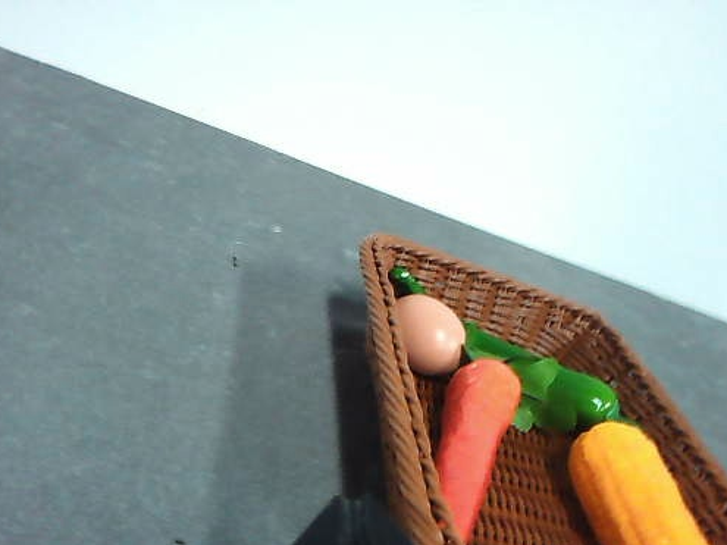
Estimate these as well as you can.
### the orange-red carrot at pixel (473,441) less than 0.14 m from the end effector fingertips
nope

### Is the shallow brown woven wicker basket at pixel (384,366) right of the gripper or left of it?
right

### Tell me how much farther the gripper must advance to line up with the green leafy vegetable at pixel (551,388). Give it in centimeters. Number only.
27.1

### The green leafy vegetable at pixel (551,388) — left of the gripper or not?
nope

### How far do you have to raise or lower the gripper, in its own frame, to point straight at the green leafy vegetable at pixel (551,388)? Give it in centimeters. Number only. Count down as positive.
9.3

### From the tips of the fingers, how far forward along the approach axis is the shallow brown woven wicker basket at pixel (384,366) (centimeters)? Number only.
18.5

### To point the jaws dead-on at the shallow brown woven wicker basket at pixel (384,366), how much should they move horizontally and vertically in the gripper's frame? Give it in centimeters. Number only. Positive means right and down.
1.3, 4.4

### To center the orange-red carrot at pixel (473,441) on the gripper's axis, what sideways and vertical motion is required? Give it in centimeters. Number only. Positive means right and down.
5.8, 8.4

